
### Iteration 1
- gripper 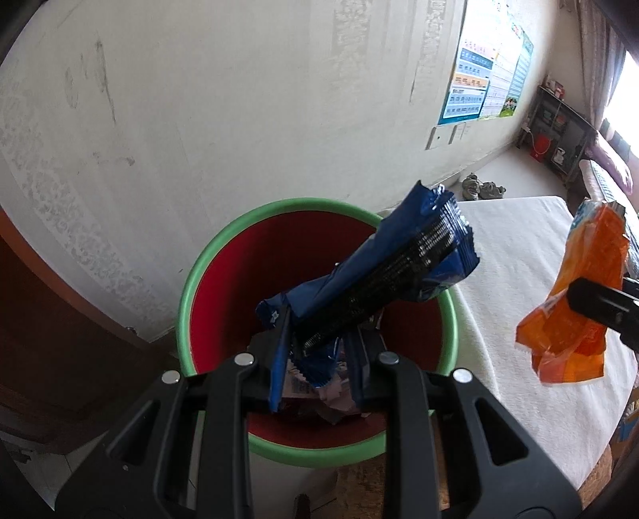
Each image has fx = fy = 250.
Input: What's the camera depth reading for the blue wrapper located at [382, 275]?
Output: 3.9 inches
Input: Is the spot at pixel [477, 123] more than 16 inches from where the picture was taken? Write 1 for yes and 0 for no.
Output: 1

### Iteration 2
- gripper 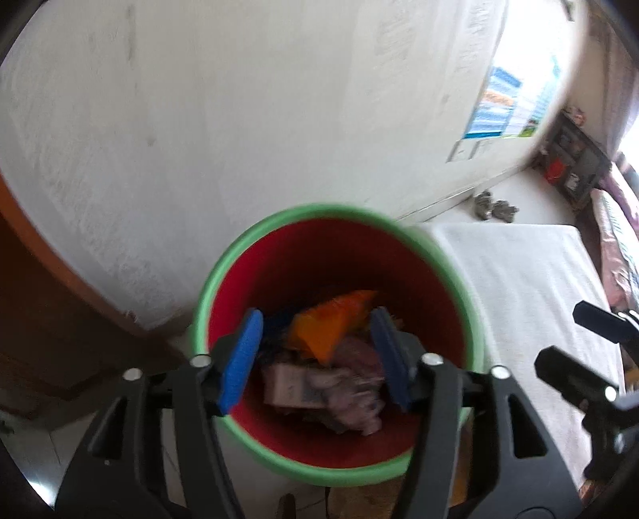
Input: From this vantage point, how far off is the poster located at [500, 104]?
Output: 22.5 inches
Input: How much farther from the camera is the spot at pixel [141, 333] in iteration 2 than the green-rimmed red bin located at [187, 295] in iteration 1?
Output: 7.2 inches
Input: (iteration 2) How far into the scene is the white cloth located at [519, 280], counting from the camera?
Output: 10.1 inches
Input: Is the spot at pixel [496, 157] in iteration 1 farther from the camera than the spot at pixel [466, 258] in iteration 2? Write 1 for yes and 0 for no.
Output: 1
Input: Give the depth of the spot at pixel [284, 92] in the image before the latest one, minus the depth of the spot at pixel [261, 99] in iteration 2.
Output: 1.7 inches
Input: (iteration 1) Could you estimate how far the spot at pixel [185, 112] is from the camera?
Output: 10.0 inches
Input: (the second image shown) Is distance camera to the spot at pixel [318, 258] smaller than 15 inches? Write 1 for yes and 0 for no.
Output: 1
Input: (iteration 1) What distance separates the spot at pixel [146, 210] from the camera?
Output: 12.4 inches
